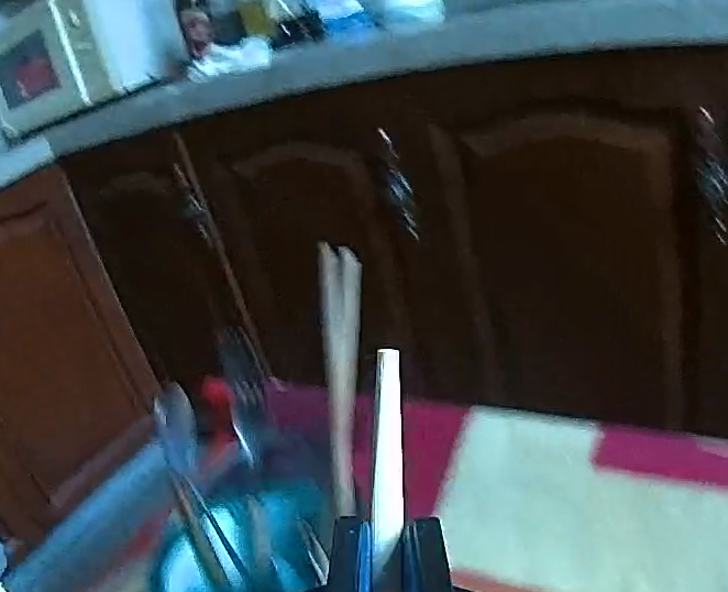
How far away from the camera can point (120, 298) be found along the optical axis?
140.3cm

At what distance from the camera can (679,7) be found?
0.566m

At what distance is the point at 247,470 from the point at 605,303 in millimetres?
578

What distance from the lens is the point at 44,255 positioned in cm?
126.1

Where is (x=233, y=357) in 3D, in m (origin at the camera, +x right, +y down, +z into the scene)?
(-0.068, 0.031, 0.347)

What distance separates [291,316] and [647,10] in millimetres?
750

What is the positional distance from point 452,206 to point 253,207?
346 mm

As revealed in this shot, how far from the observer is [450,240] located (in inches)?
34.80

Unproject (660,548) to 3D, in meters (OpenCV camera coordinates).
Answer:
(0.178, 0.147, 0.358)

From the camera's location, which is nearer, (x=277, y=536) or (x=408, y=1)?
(x=277, y=536)

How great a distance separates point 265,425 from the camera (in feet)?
1.179

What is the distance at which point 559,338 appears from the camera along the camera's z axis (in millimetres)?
869

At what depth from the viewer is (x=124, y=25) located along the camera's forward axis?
1.364 metres

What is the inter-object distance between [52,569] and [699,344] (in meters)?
1.306

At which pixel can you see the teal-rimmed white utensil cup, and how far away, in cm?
(229, 583), 34.7 cm

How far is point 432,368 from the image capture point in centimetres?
102.2

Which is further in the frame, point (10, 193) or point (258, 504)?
point (10, 193)

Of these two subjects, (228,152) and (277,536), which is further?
(228,152)
